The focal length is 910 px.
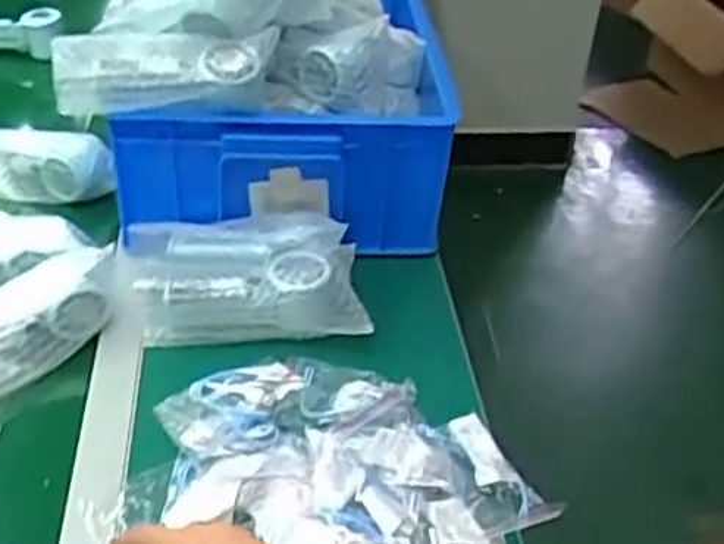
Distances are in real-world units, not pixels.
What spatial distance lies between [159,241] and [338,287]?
0.634 feet

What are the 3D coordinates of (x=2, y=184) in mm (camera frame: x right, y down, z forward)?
(-403, -98, 1004)

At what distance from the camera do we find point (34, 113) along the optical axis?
55.80 inches

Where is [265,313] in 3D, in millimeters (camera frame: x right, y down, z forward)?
(-88, 38, 820)

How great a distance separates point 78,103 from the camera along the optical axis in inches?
32.88

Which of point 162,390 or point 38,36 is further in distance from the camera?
point 38,36

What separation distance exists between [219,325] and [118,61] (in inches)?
10.17

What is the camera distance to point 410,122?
87.3 centimetres

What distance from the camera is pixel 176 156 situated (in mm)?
874

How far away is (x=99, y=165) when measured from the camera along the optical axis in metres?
1.00

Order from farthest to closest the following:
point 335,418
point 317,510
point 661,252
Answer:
point 661,252
point 335,418
point 317,510

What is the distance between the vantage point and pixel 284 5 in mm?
869

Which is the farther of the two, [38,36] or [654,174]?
[654,174]

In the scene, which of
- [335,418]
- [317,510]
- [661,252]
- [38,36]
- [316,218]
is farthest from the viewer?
[661,252]

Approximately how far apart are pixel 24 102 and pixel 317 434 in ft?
3.00

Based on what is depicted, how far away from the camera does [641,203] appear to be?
7.549 ft

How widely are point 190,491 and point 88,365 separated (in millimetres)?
222

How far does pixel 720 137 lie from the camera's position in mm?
2579

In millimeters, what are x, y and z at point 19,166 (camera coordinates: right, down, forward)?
(-389, -119, 1020)

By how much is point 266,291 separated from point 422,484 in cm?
23.1

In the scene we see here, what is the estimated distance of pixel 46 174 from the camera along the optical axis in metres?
1.01

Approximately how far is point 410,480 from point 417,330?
0.24 m

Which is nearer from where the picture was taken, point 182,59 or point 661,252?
point 182,59
